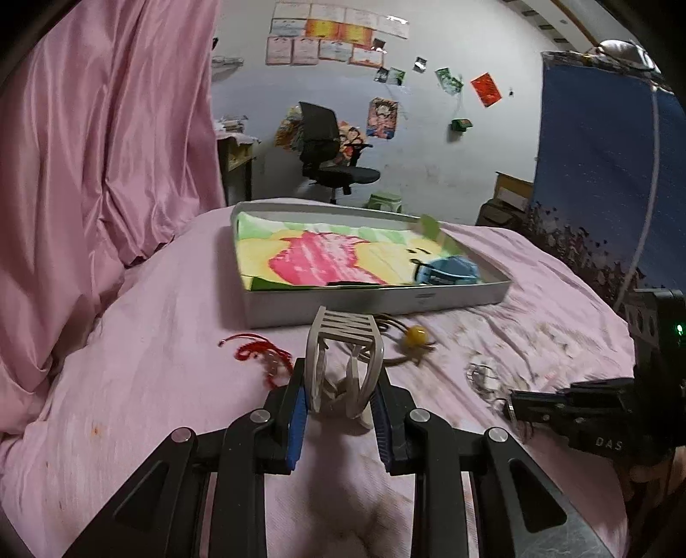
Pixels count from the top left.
Is the point at (463, 128) nearer the camera than the point at (493, 216), or is it the reverse?
The point at (493, 216)
Is the point at (247, 259) nearer the camera than the point at (253, 326), or is it the reverse?
The point at (253, 326)
Is the point at (182, 416) nearer the camera than the point at (474, 439), or is it the reverse?
The point at (474, 439)
Where along the depth axis is the point at (124, 314), counting from the camera?
About 17.9cm
The point at (493, 216) to the point at (247, 259), how far?
About 160.4cm
